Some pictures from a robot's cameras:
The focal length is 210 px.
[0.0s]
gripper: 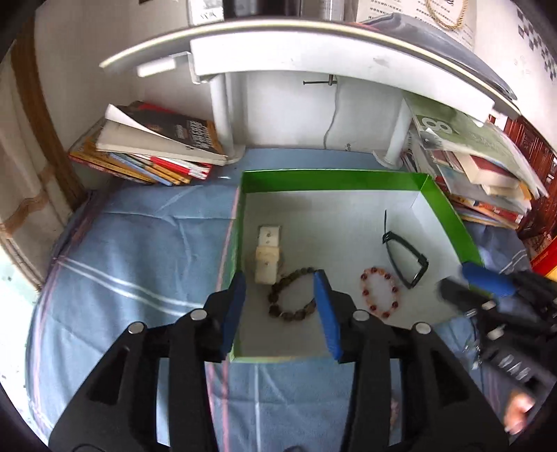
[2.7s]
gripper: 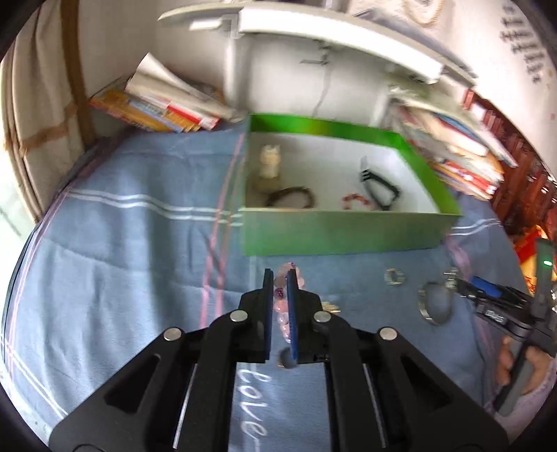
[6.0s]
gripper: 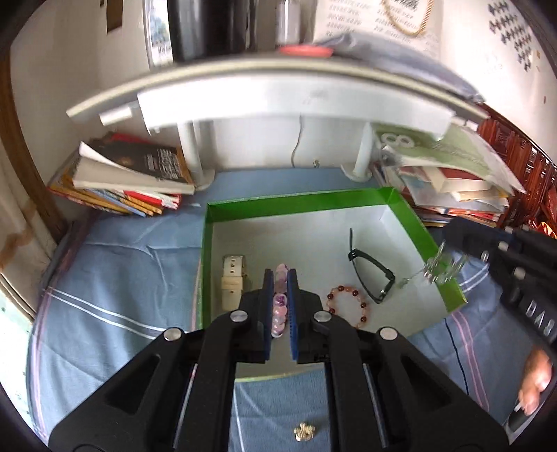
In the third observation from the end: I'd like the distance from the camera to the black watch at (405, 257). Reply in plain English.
Measured from the camera, the black watch at (405, 257) is 251 mm away.
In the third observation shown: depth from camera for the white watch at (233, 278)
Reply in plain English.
The camera is separated from the white watch at (233, 278) by 205 mm.
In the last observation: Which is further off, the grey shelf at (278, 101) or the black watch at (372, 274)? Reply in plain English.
Depth comparison of the grey shelf at (278, 101) and the black watch at (372, 274): the farther is the black watch.
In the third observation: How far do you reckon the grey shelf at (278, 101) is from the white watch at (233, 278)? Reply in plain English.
The direct distance between the grey shelf at (278, 101) and the white watch at (233, 278) works out to 164 mm.
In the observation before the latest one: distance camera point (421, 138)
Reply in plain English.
Point (421, 138) lies at roughly 305 mm from the camera.
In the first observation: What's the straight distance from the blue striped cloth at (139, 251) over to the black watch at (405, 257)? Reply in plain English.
Measured point to point, the blue striped cloth at (139, 251) and the black watch at (405, 257) are 369 mm apart.
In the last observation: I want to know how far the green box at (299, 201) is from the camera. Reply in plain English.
The distance between the lens and the green box at (299, 201) is 280 mm.
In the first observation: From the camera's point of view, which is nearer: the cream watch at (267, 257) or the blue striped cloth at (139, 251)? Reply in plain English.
Checking the cream watch at (267, 257) against the blue striped cloth at (139, 251), the one with less depth is the cream watch.
